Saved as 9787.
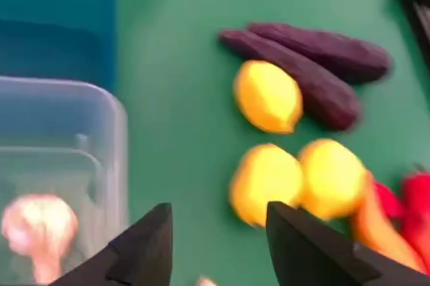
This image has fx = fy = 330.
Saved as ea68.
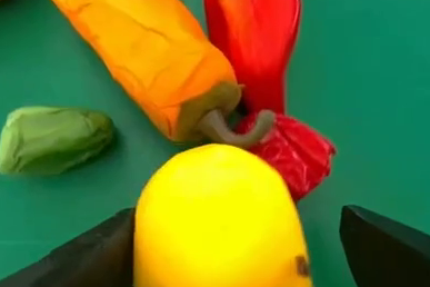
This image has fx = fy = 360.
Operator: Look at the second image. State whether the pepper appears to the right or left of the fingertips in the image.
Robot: Left.
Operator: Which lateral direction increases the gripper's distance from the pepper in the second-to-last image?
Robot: Left.
